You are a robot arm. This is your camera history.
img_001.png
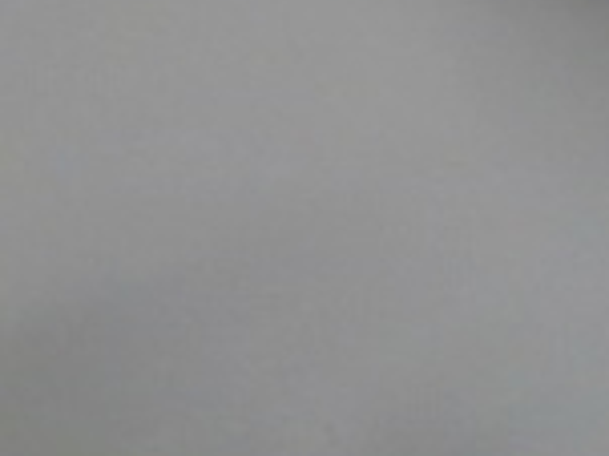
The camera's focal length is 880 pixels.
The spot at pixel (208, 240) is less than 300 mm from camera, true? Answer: yep
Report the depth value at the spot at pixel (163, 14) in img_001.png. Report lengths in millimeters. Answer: Looks like 247 mm.
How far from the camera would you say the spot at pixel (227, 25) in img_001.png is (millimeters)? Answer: The spot at pixel (227, 25) in img_001.png sits about 243 mm away.
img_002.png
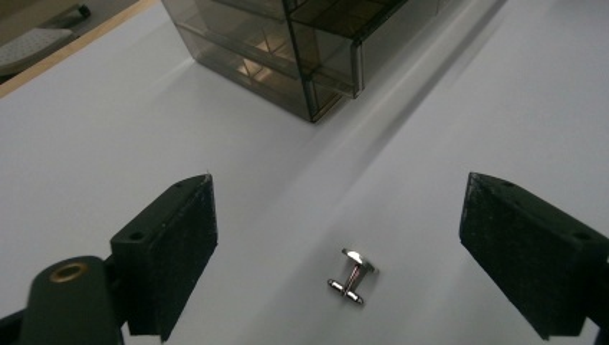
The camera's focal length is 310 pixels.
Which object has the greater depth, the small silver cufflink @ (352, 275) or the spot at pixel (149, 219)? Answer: The small silver cufflink @ (352, 275), I'd say.
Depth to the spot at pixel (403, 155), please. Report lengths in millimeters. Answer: I'd estimate 177 mm.
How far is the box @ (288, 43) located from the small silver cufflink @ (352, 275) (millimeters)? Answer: My estimate is 114 mm.
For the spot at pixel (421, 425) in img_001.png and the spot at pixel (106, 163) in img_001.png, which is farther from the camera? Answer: The spot at pixel (106, 163) in img_001.png is farther.
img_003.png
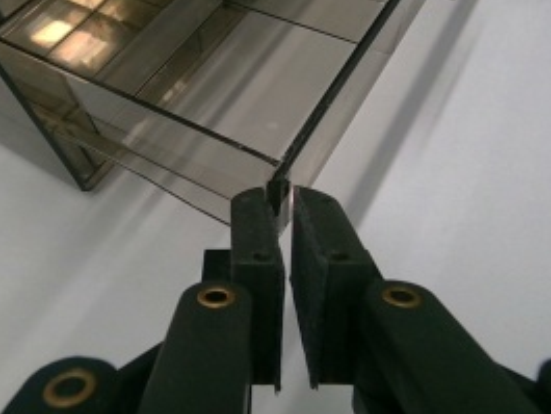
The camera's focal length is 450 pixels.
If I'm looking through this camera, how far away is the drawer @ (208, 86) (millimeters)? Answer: 197 mm from the camera.
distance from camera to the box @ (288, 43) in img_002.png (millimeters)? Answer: It's roughly 152 mm from the lens.
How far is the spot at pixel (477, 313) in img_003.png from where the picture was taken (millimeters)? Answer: Close to 149 mm.
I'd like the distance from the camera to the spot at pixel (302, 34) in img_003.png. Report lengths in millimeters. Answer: Roughly 212 mm from the viewpoint.
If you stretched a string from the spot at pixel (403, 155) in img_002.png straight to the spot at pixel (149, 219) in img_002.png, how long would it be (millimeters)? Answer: I get 141 mm.
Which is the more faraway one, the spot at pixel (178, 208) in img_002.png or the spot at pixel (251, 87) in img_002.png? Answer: The spot at pixel (251, 87) in img_002.png is more distant.
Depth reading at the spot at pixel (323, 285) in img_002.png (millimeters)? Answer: About 145 mm.
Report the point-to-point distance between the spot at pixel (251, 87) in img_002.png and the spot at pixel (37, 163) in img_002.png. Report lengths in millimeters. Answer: Just about 165 mm.
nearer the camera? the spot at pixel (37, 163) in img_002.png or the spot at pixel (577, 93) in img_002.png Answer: Closer: the spot at pixel (577, 93) in img_002.png
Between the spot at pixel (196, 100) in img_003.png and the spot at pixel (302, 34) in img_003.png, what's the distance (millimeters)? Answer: The distance is about 62 mm.
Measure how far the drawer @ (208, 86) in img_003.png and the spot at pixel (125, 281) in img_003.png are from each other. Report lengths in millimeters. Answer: Just about 94 mm.
